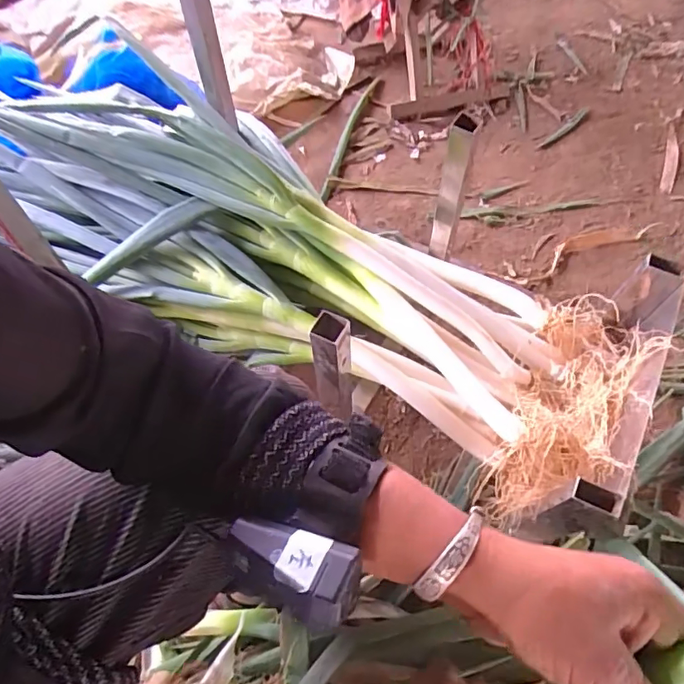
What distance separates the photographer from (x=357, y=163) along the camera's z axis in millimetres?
1152

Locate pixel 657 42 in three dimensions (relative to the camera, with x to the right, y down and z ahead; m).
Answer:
(0.803, -0.754, 1.355)

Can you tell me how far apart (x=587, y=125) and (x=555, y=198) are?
26.2 centimetres

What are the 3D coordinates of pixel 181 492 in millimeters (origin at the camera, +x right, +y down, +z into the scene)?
(-94, 90, 301)

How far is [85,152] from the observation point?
684 millimetres

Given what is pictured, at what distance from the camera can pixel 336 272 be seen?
2.127 feet

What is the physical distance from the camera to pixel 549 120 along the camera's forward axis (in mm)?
1255

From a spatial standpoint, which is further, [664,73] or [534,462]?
[664,73]

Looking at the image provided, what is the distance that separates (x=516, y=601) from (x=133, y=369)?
225 mm

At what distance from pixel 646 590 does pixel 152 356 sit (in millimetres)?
277

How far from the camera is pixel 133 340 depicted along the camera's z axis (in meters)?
0.279

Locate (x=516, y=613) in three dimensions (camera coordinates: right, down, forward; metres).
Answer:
(0.081, 0.127, 0.228)

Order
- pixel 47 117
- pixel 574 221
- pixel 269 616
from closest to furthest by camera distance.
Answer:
1. pixel 269 616
2. pixel 47 117
3. pixel 574 221

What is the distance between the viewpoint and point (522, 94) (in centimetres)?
130.4

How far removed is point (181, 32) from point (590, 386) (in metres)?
1.241

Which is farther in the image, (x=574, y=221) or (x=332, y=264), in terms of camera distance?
(x=574, y=221)

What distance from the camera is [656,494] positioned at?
0.768m

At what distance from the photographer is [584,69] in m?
1.317

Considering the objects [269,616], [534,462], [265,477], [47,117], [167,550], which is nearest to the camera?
[265,477]

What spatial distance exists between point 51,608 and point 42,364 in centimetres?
19.8

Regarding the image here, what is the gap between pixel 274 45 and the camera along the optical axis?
127.1 cm

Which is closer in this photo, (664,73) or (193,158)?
(193,158)

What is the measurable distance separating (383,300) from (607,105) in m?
1.006
